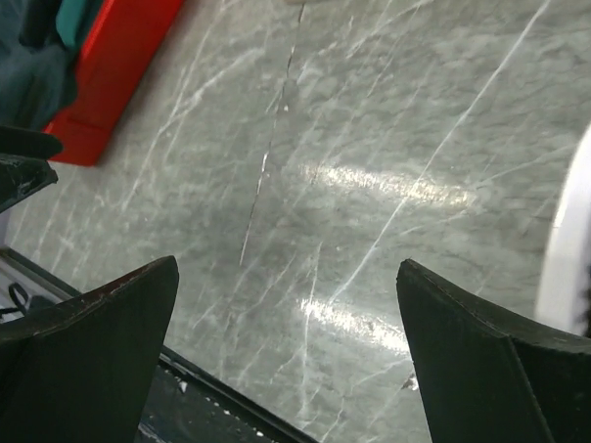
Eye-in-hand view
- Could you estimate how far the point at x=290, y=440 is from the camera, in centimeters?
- Somewhere near 30.4 centimeters.
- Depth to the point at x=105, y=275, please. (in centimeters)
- Its depth is about 46.7 centimeters.
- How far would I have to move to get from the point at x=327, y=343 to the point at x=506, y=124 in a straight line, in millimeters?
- My estimate is 200 millimeters.
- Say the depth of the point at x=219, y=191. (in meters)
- About 0.377 meters from the camera.
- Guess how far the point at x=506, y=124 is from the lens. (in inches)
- The camera is 9.7 inches from the point at x=506, y=124.
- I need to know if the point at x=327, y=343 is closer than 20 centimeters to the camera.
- No.
